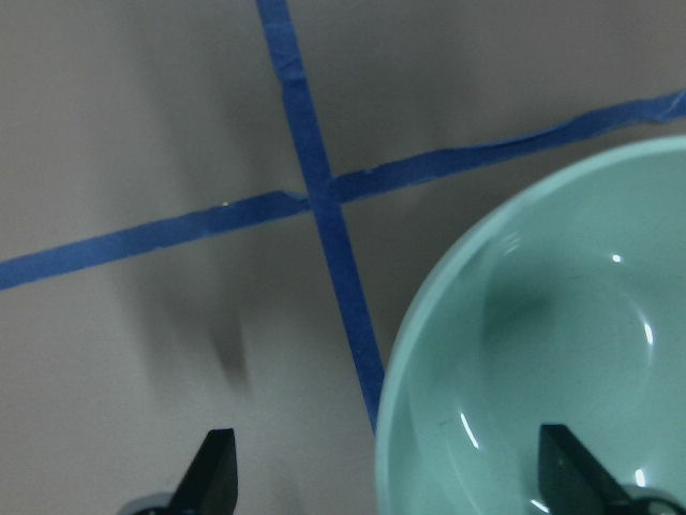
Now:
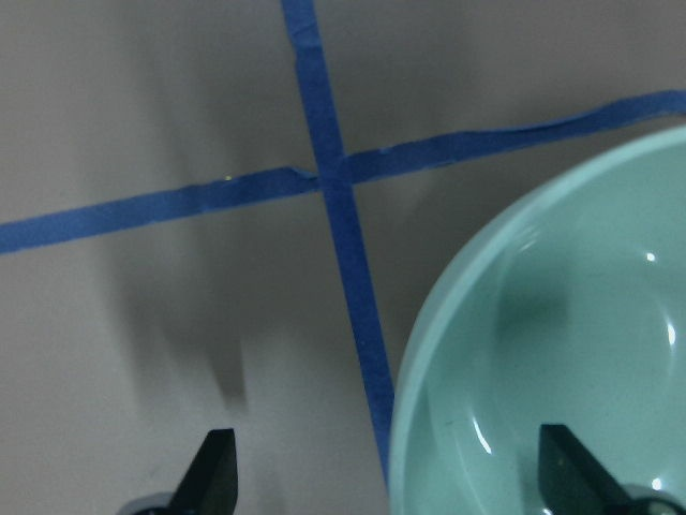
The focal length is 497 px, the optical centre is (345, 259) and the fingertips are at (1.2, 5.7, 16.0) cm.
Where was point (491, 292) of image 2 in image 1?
[476, 295]
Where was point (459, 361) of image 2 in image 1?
[447, 363]
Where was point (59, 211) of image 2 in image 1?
[72, 242]
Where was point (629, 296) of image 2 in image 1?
[607, 297]
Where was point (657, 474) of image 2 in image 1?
[642, 464]
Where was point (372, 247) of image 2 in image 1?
[362, 261]
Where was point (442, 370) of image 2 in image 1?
[430, 373]
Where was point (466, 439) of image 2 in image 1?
[458, 438]
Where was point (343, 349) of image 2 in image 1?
[340, 359]
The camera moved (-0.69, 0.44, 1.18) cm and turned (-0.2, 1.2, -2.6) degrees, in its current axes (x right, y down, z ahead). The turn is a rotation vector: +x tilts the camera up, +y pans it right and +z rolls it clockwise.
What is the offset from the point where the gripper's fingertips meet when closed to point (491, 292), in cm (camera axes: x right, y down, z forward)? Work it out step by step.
In image 1: (476, 295)
Lens distortion: small
Corrected for the turn = (476, 295) rotated by (0.2, -1.2, 2.6) degrees = (463, 299)
Shift in x = 463 - 491 = -28 px
Pixels from centre = 463 - 345 = 118 px
Depth = (focal length × move right - pixels from centre × move ahead) / shift = (497 × (-0.69) - 118 × 1.18) / (-28) = (-342.93 - 139.24) / (-28) = -482.17 / (-28) = 17.2 cm
Right of the camera = (x - centre x) × depth / focal length = (491 - 345) × 17.2 / 497 = 5.1 cm
Down from the camera = (y - centre y) × depth / focal length = (292 - 259) × 17.2 / 497 = 1.1 cm
Offset = (right, down, depth) - fingertips = (5.1, 1.1, 17.2) - (1.2, 5.7, 16.0) = (3.9, -4.6, 1.2) cm
Would the fingertips close on that exact spot? no
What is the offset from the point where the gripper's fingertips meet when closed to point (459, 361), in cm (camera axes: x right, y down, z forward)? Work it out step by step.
In image 1: (447, 363)
Lens distortion: small
Corrected for the turn = (447, 363) rotated by (0.2, -1.2, 2.6) degrees = (431, 365)
Shift in x = 431 - 459 = -28 px
Pixels from centre = 431 - 345 = 86 px
Depth = (focal length × move right - pixels from centre × move ahead) / shift = (497 × (-0.69) - 86 × 1.18) / (-28) = (-342.93 - 101.48) / (-28) = -444.41 / (-28) = 15.9 cm
Right of the camera = (x - centre x) × depth / focal length = (459 - 345) × 15.9 / 497 = 3.6 cm
Down from the camera = (y - centre y) × depth / focal length = (361 - 259) × 15.9 / 497 = 3.3 cm
Offset = (right, down, depth) - fingertips = (3.6, 3.3, 15.9) - (1.2, 5.7, 16.0) = (2.4, -2.4, -0.1) cm
Would the fingertips close on that exact spot? no
